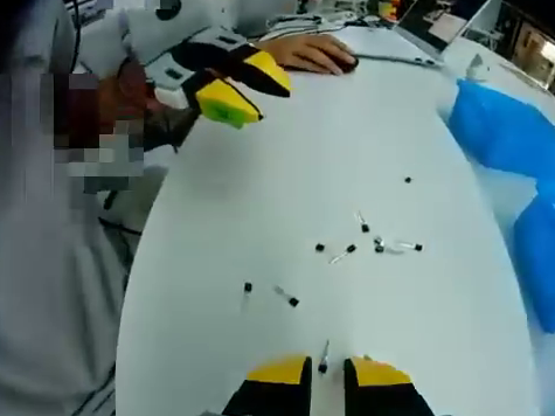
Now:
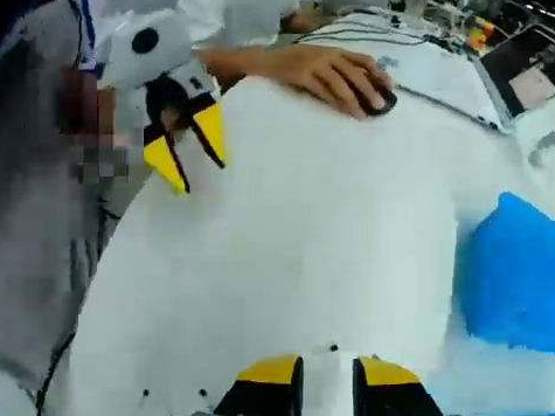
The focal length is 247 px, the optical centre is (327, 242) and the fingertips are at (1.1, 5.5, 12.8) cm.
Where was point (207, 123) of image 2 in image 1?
[261, 63]
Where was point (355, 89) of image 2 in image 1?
[329, 54]
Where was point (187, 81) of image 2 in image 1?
[216, 40]
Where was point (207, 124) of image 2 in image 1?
[262, 63]
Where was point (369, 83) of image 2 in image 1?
[337, 47]
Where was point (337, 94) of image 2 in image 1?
[316, 61]
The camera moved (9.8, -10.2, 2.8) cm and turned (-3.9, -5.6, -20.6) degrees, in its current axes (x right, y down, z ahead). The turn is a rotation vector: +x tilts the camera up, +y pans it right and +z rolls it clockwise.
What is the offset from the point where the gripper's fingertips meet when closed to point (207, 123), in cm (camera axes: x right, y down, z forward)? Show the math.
Match in image 1: (261, 63)
Lens distortion: too large to triangulate
Depth ~ 13.7 cm
Right of the camera ~ -8.1 cm
Down from the camera ~ -7.9 cm
Offset = (right, down, depth) - fingertips = (-8.1, -7.9, 13.7) - (1.1, 5.5, 12.8) = (-9.2, -13.4, 0.9) cm
Between the fingers? no
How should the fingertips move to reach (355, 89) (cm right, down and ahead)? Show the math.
Match in image 1: (329, 54)
Lens distortion: too large to triangulate
Depth ~ 24.7 cm
Right of the camera ~ 3.2 cm
Down from the camera ~ -17.8 cm
Offset = (right, down, depth) - fingertips = (3.2, -17.8, 24.7) - (1.1, 5.5, 12.8) = (2.1, -23.3, 11.9) cm
Between the fingers? no
